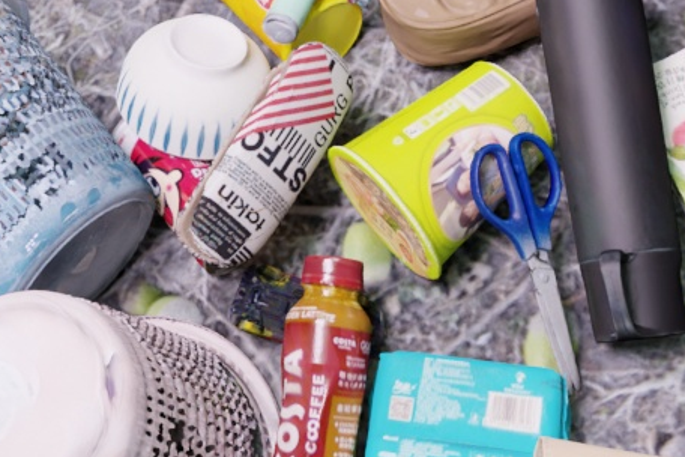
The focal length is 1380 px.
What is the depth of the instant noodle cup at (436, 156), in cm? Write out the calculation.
Endpoints: (369, 225), (528, 91)
True size: about 14.0 cm
Apparent size = sqrt((528 - 369)^2 + (225 - 91)^2) = 208 px
Depth = focal length * true size / apparent size = 1380 * 14.0 / 208 = 92.9 cm
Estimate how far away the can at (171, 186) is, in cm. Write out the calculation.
Endpoints: (119, 117), (202, 265)
True size: about 12.4 cm
Apparent size = sqrt((202 - 119)^2 + (265 - 117)^2) = 170 px
Depth = focal length * true size / apparent size = 1380 * 12.4 / 170 = 100.7 cm
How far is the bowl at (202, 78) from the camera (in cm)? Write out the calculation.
Endpoints: (116, 88), (266, 87)
True size: about 10.9 cm
Apparent size = sqrt((266 - 116)^2 + (88 - 87)^2) = 150 px
Depth = focal length * true size / apparent size = 1380 * 10.9 / 150 = 100.3 cm
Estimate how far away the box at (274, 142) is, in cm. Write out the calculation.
Endpoints: (337, 54), (201, 265)
True size: about 17.1 cm
Apparent size = sqrt((337 - 201)^2 + (265 - 54)^2) = 251 px
Depth = focal length * true size / apparent size = 1380 * 17.1 / 251 = 94.0 cm
